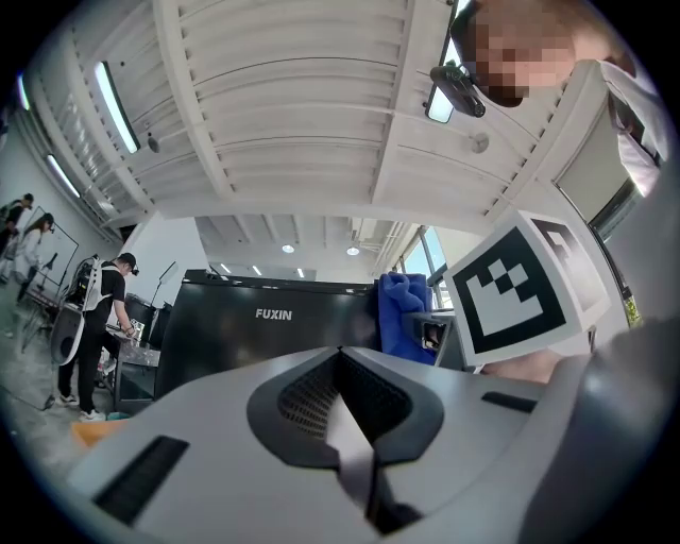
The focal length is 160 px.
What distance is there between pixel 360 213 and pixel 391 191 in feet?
1.660

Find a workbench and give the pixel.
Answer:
(136, 358)

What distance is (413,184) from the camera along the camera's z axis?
1.765m

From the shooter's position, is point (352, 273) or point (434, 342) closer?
point (434, 342)

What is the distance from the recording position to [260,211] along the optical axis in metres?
1.937

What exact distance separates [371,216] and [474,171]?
1479 millimetres

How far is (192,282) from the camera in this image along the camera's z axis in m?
0.230

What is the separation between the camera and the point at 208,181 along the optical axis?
1.701 m

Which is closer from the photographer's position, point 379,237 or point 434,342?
point 434,342

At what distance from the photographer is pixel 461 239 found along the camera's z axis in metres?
2.693

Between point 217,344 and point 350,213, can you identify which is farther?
point 350,213

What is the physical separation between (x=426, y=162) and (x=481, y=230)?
1.417 metres

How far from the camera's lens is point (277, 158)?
5.118 feet

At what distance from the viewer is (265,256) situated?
5.585 metres

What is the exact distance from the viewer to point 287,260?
5.960 m

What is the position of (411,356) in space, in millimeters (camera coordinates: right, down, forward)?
(93, 110, 177)

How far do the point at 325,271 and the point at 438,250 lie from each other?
4.546 metres

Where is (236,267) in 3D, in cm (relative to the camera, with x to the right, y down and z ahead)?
(-420.5, -7.3, 602.1)
